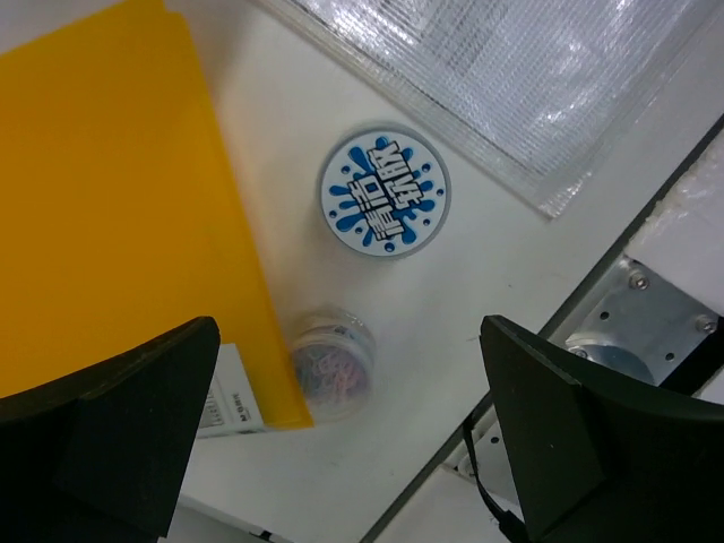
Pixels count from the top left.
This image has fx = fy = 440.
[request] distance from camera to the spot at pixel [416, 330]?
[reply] I'd say 12in.
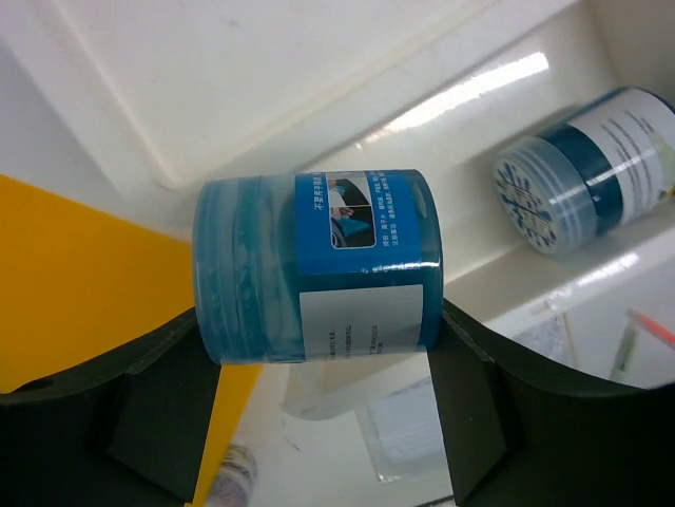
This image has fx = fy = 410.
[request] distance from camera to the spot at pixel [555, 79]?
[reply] I'd say 9in.
